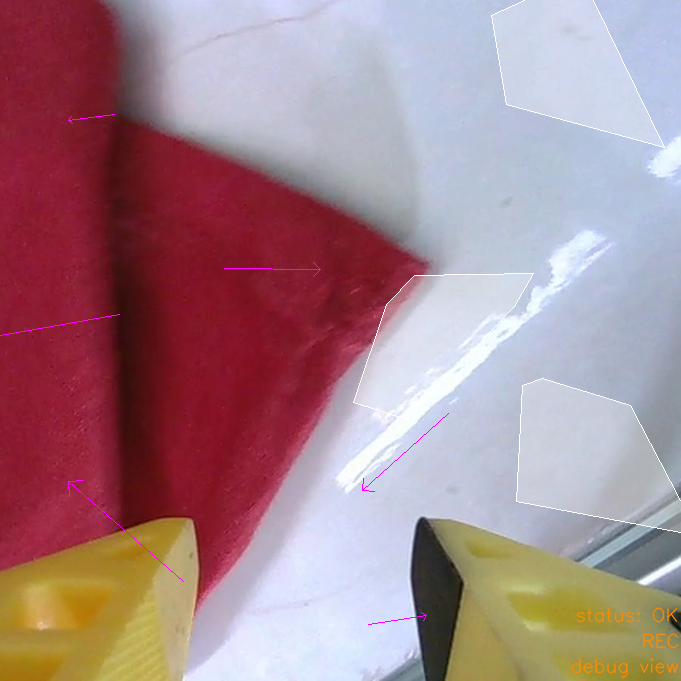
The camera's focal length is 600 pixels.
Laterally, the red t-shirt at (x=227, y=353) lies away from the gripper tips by 2cm to the left.
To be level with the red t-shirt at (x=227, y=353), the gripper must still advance 5cm.
